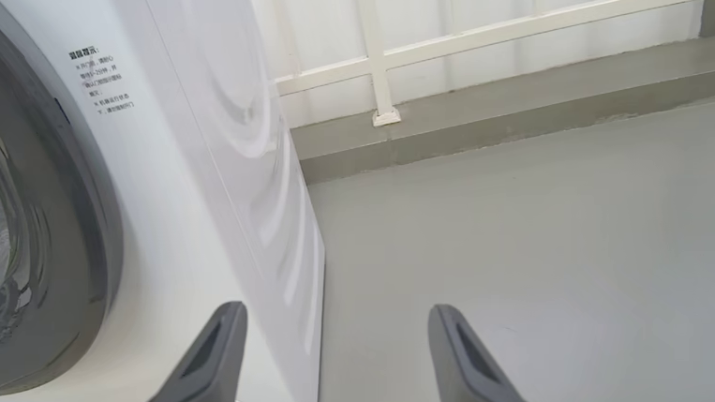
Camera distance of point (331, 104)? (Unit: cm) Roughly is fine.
Around 119 centimeters.
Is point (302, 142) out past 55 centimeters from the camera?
yes
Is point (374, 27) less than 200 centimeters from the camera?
yes
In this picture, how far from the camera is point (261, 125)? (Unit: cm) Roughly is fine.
Depth: 57 centimeters.
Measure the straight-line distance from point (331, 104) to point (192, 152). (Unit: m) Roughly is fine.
0.86 meters
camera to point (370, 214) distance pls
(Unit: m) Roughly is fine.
I'd say 0.95 meters.
